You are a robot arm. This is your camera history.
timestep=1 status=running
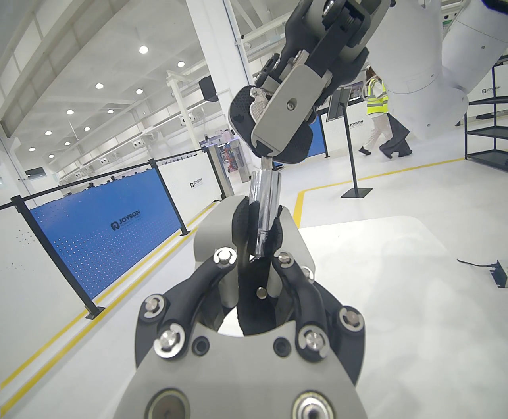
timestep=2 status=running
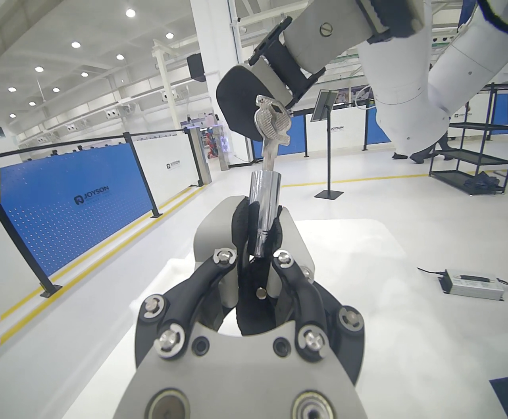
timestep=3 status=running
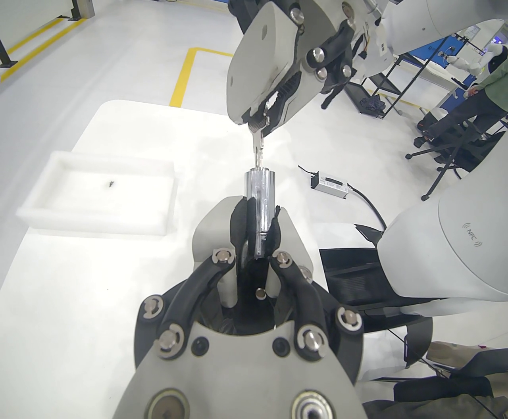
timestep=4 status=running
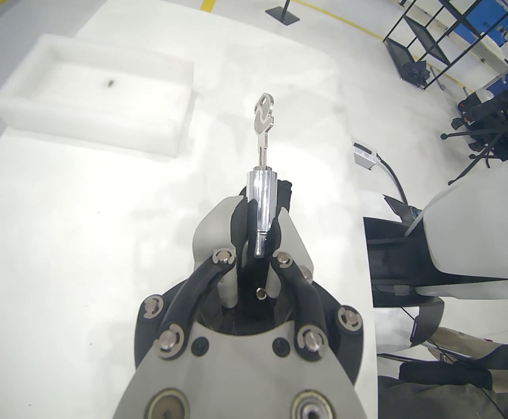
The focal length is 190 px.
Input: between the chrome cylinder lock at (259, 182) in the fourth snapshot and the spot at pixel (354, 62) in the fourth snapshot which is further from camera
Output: It's the spot at pixel (354, 62) in the fourth snapshot.
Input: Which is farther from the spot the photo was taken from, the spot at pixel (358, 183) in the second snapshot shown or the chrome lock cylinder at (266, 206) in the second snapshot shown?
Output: The spot at pixel (358, 183) in the second snapshot shown, I'd say.
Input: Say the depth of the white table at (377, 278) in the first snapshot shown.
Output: Looks like 0.39 m.
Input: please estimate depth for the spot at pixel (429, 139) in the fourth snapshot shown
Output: It's 1.65 m away.
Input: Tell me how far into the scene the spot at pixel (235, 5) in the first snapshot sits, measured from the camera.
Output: The depth is 3.73 m.
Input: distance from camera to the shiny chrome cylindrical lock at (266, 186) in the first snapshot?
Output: About 0.12 m from the camera.
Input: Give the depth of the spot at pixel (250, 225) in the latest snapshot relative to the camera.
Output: The spot at pixel (250, 225) in the latest snapshot sits about 0.11 m away.
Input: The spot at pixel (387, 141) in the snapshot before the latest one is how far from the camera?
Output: The depth is 2.08 m.
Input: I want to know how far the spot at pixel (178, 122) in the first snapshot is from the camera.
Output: Roughly 5.36 m from the viewpoint.
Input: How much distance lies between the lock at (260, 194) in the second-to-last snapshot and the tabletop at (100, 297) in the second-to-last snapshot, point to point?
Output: 0.35 m or so.
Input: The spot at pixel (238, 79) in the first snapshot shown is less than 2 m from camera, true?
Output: no
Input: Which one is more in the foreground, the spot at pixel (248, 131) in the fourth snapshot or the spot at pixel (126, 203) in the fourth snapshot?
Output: The spot at pixel (126, 203) in the fourth snapshot is the nearer one.
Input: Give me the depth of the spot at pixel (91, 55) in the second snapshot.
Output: I'd estimate 4.04 m.
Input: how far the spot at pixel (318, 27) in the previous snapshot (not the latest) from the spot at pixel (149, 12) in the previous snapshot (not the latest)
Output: Roughly 4.48 m.
